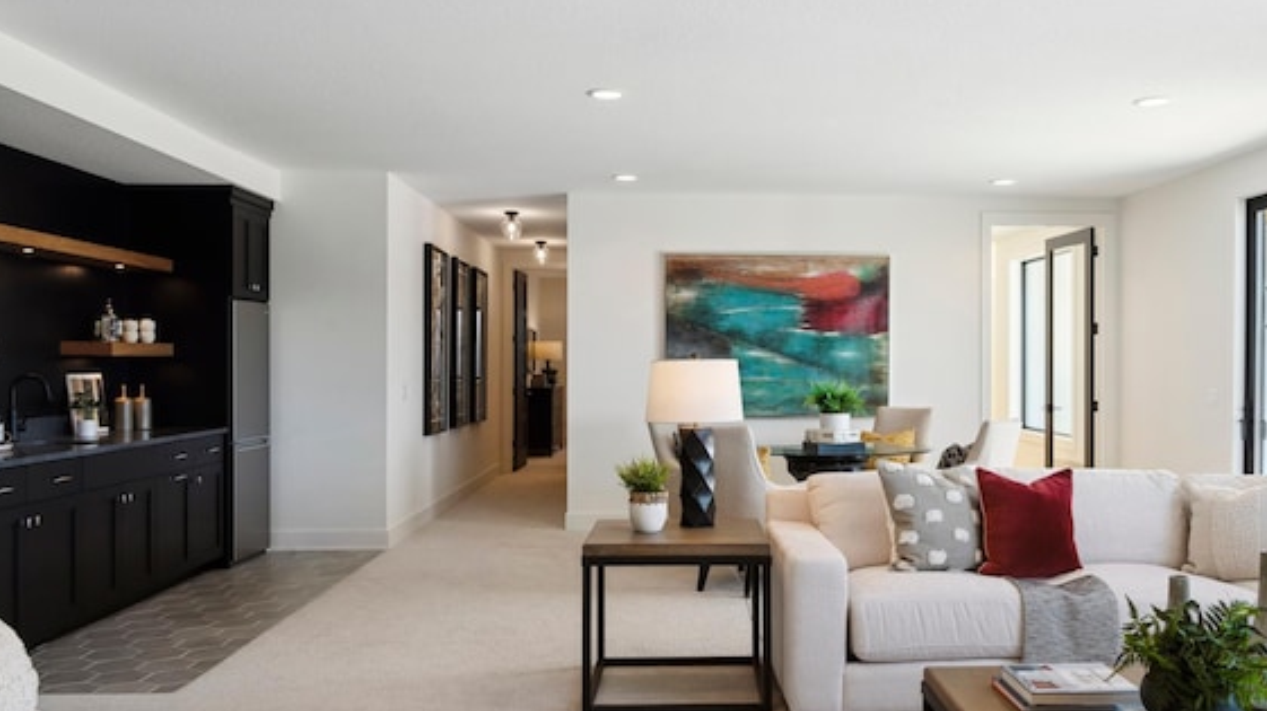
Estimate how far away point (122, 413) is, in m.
5.742
